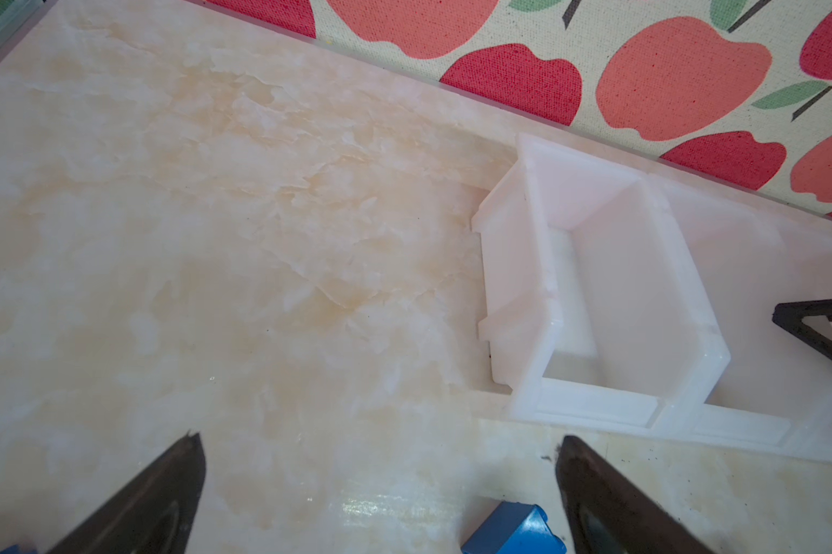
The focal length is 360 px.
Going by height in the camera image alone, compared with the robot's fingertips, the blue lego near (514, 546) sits lower.
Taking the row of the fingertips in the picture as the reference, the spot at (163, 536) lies below it.
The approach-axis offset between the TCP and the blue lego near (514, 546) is 4 centimeters.
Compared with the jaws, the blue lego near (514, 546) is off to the right.
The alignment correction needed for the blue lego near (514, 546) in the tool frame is 7 centimeters to the right and 13 centimeters down.
